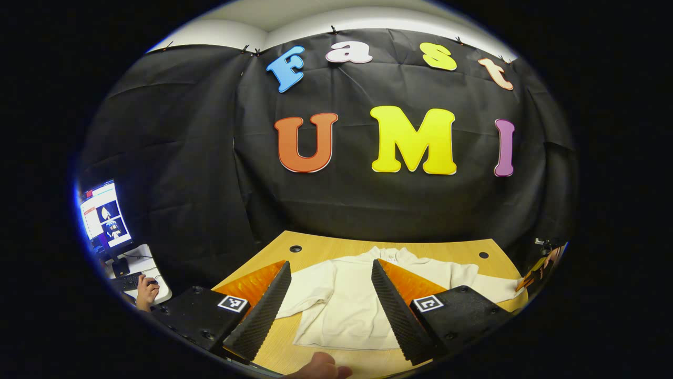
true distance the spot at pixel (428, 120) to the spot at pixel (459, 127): 0.144 m.
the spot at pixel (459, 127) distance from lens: 0.490 m.
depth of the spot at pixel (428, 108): 0.512 m.
